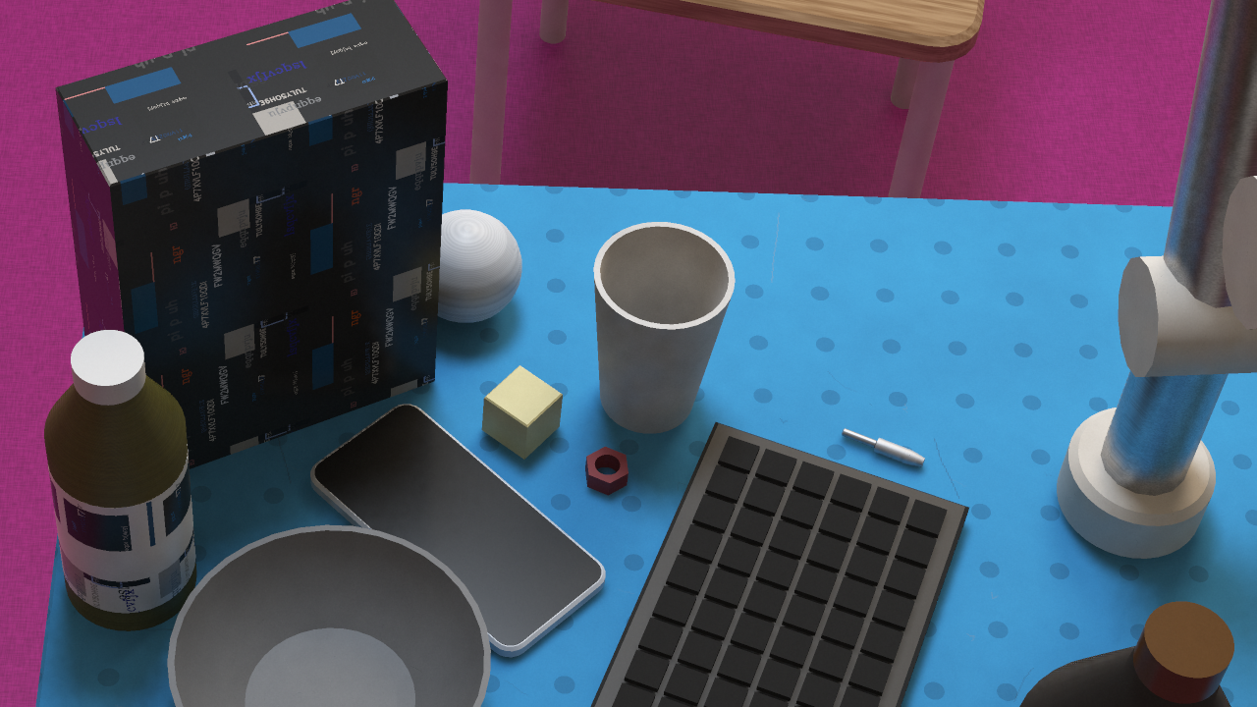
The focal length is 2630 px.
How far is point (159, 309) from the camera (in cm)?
116.1
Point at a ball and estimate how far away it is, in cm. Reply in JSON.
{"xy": [476, 266], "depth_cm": 129.0}
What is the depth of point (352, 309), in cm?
122.9
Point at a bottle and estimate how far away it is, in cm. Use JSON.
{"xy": [121, 488], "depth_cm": 111.5}
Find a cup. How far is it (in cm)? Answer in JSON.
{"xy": [660, 292], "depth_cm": 128.8}
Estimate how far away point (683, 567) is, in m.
1.227
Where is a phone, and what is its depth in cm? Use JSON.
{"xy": [462, 523], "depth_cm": 124.3}
